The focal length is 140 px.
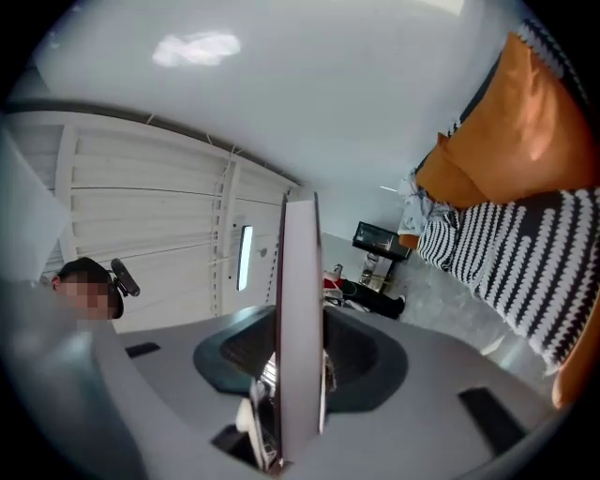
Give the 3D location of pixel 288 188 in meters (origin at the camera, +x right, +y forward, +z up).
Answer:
(-0.299, 3.387, 1.213)

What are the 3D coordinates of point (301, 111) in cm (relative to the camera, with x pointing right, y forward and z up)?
(0.6, 66.1, 74.1)

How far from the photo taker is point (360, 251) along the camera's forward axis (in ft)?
9.450

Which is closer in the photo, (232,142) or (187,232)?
(232,142)

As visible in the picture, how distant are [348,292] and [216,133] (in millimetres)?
2474

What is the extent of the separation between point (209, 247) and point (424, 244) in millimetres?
2575

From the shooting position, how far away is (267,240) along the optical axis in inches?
127.87

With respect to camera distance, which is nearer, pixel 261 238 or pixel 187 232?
pixel 187 232

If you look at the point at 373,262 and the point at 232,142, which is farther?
the point at 373,262

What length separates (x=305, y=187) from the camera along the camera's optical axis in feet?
10.637

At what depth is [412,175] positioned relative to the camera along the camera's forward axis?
2.838ft

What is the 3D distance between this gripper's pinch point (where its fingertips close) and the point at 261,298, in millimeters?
4081

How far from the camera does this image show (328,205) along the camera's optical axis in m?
3.000

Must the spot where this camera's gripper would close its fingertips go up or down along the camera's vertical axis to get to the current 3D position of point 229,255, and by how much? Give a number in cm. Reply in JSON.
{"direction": "down", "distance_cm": 25.6}

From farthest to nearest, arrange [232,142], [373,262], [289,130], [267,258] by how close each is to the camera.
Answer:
[267,258] → [373,262] → [232,142] → [289,130]

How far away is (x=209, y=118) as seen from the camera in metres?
0.827

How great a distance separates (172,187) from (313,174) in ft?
6.685

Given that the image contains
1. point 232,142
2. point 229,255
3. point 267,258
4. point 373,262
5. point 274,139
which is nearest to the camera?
point 274,139

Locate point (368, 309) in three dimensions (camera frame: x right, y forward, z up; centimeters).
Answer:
(94.1, 170.4, -99.2)

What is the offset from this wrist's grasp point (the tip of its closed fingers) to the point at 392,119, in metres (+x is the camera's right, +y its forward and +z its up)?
(0.461, 0.392, 0.637)

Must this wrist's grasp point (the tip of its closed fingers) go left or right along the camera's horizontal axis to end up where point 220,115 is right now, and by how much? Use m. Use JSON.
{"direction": "left", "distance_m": 0.601}

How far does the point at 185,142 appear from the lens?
1051mm

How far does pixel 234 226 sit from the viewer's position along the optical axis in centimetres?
226.2

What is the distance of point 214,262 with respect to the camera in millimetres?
1950

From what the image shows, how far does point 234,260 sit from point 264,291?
1.703 meters

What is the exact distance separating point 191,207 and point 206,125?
3.428ft

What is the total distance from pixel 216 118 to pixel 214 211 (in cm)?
132.6
